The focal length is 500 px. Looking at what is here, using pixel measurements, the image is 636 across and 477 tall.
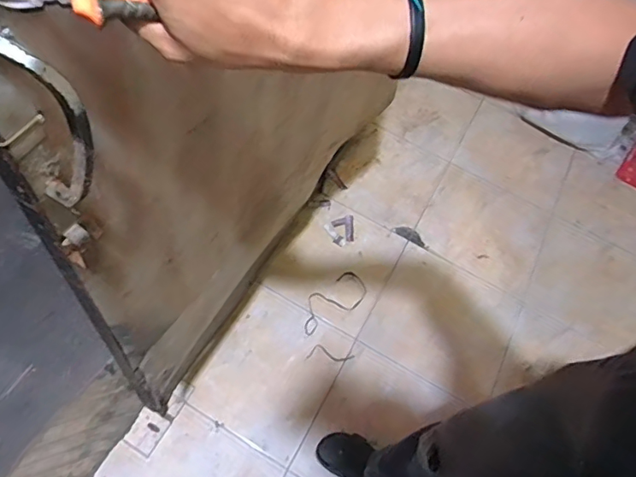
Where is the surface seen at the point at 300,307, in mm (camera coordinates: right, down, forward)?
(-53, 202, 1467)

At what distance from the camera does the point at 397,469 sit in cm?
103.5

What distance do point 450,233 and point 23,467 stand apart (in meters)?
1.41

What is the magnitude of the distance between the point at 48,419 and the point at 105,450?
19.5 centimetres

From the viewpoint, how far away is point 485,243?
5.610 feet

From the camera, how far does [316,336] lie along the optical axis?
1.44m

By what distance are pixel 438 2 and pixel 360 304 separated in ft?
4.02

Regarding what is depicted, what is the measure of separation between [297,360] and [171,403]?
355 millimetres

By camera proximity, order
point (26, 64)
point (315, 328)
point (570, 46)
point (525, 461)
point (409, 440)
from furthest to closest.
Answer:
point (315, 328) > point (409, 440) > point (525, 461) > point (570, 46) > point (26, 64)

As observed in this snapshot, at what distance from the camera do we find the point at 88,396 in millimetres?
1302

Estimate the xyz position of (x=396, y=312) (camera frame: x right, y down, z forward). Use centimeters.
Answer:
(23.2, 22.1, 151.2)

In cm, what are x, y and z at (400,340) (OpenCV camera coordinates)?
(23.8, 29.7, 147.0)

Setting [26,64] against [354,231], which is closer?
[26,64]

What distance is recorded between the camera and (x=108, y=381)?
132.0cm

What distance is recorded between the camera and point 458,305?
1564 millimetres

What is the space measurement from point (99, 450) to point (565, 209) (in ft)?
5.31

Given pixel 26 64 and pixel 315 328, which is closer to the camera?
pixel 26 64

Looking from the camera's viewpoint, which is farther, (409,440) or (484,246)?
(484,246)

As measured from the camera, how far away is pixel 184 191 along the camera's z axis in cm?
65.0

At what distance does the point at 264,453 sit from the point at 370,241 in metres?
0.72

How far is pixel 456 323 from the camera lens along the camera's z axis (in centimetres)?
152.9

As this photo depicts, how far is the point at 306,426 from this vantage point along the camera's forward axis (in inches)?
51.73

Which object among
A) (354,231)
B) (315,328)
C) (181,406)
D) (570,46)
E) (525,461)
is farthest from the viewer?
(354,231)
